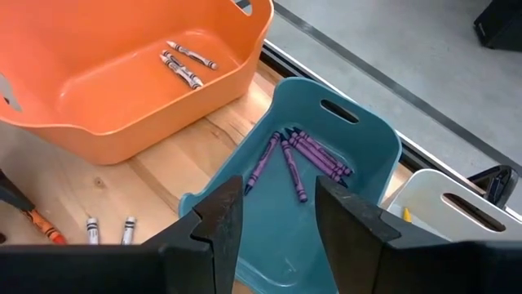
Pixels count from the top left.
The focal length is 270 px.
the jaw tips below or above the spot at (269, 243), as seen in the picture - Above
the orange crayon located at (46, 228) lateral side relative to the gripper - Left
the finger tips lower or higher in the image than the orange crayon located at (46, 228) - Higher
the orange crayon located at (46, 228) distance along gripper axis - 12.6 cm
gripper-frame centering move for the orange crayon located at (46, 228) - Left by 23.1 cm / down by 11.8 cm
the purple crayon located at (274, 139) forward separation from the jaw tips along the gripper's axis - 21.8 cm
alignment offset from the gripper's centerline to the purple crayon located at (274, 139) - Right by 0.7 cm / down by 5.3 cm
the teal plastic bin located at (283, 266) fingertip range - 19.0 cm
